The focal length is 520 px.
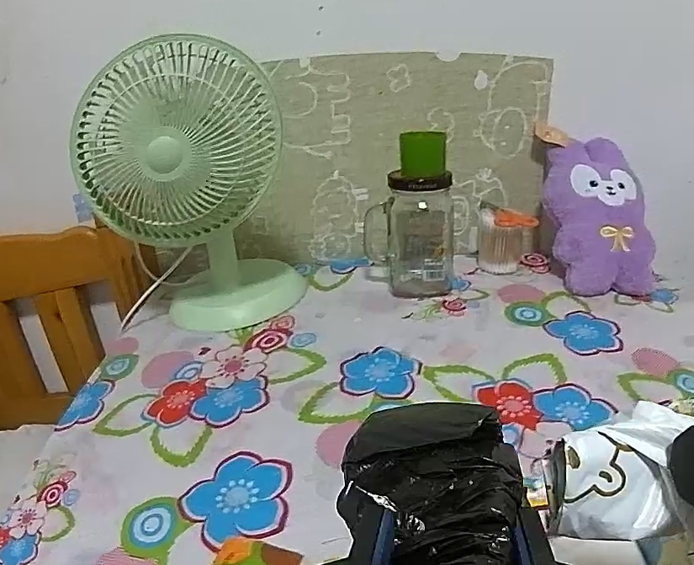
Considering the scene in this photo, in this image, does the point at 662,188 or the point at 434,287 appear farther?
the point at 662,188

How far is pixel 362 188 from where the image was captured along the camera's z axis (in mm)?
696

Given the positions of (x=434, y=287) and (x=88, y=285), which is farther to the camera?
(x=88, y=285)

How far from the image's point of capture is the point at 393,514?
4.34 inches

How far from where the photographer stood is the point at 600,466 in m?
0.10

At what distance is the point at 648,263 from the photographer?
56.5 centimetres

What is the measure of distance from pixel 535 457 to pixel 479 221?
375 millimetres

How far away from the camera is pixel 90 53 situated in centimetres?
61.9

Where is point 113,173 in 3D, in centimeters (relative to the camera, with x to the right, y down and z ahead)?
(-23.0, -11.4, 46.5)

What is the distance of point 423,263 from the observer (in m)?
0.57

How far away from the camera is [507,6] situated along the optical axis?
1.924 feet

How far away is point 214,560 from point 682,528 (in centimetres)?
27.9

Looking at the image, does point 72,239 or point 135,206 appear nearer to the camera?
point 135,206

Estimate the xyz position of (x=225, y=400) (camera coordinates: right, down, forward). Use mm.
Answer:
(-111, 101, 447)

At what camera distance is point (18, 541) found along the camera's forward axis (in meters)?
0.31

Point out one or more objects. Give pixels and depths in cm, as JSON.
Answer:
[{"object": "green fan", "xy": [180, 178], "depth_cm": 46.2}, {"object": "purple plush", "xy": [601, 221], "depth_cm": 56.2}, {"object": "floral table", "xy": [239, 406], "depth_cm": 43.9}, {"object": "green lid", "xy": [422, 156], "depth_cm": 54.5}, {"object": "crumpled black plastic bag", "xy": [441, 524], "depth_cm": 10.4}]

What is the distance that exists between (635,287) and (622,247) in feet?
0.17

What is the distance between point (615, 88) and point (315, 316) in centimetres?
50.3
